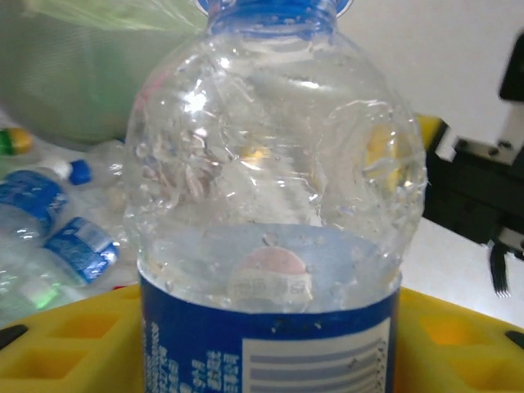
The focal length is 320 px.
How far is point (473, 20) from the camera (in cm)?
63.8
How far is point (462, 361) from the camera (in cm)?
5.7
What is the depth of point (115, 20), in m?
0.280
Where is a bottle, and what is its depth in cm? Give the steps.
Pixel: (99, 169)
Edges: (96, 146), (96, 187)
Span in pixels = 187 - 146 = 41 px
Physical span ≈ 5.4 cm
Distance from the camera = focal length * physical span / span in pixels = 320 * 5.4 / 41 = 42.1 cm
